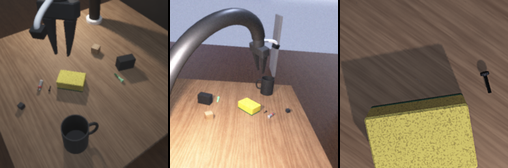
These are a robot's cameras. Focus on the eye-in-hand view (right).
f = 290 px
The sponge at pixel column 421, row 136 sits 0.314m from the camera.
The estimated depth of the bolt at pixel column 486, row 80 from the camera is 0.335m.
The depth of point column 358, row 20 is 0.325m.
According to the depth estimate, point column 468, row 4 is 0.321m from the camera.
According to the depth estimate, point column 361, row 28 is 0.327m from the camera.
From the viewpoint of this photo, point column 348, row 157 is 0.366m away.
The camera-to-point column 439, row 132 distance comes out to 0.313m.
